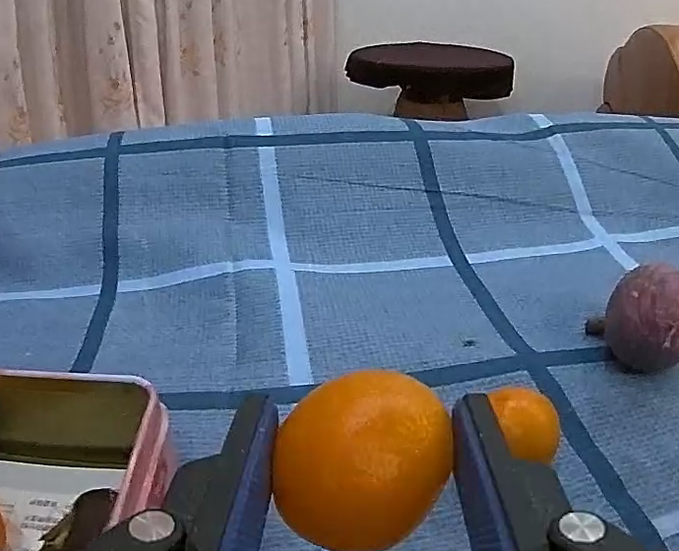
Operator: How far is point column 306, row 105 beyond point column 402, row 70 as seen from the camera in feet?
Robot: It's 1.4 feet farther away.
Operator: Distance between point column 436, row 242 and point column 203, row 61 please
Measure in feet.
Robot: roughly 5.0 feet
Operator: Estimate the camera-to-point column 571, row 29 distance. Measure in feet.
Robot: 7.4 feet.
